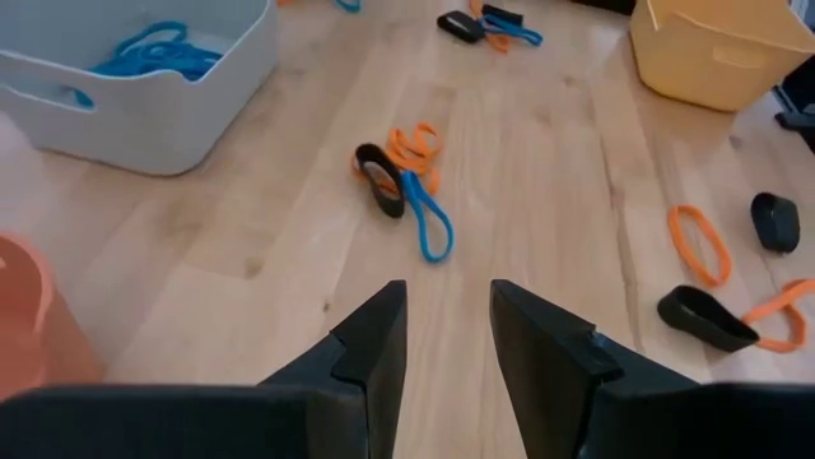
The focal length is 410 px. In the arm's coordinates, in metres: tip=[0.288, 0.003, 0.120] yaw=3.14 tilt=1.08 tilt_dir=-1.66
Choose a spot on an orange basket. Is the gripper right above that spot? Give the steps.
Orange basket: pixel (46, 352)
Spot straight below the gripper: (391, 439)
Offset right in the image ~ -0.133 m
Offset up in the image ~ 0.007 m
Image right, in the arm's axes = (cos(yaw), sin(yaw)) = (cos(3.14), sin(3.14)) = (-1.000, 0.002)
Image up, in the arm's axes = (-sin(yaw), cos(yaw)) = (-0.002, -1.000)
Move = offset right * image right + offset up * image up = -0.133 * (-1.000, 0.002) + 0.007 * (-0.002, -1.000) = (0.133, -0.007) m
Goal = tip + move = (0.288, 0.003) + (0.133, -0.007) = (0.421, -0.004) m
Length of the move = sqrt(0.133**2 + (-0.007)**2) = 0.133 m
Lined up (within 0.02 m)? 0.133 >= 0.02, so no
